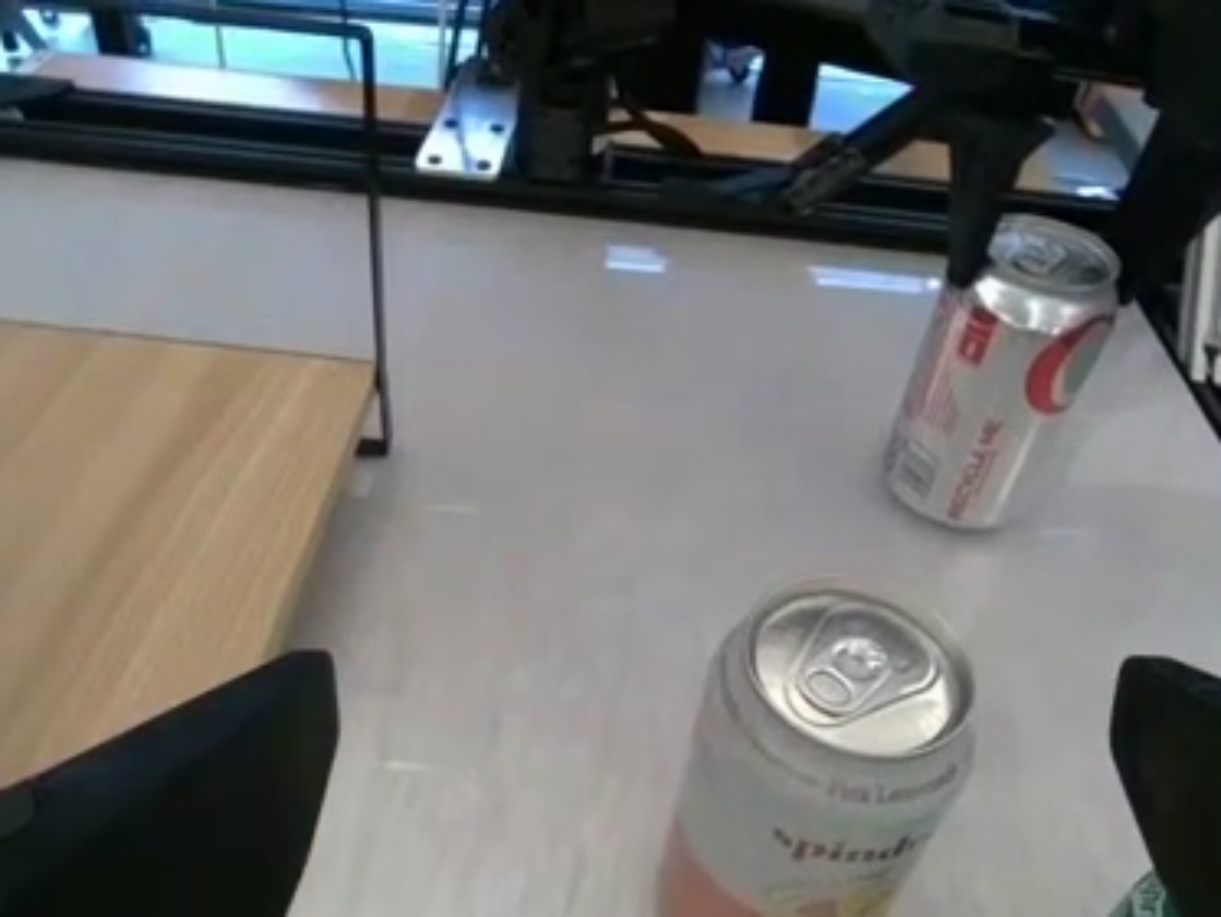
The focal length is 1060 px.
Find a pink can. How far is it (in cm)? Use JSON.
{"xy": [820, 790], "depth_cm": 23.1}
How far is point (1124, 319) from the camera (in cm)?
60.9
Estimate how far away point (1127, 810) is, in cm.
36.1
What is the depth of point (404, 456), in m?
0.463
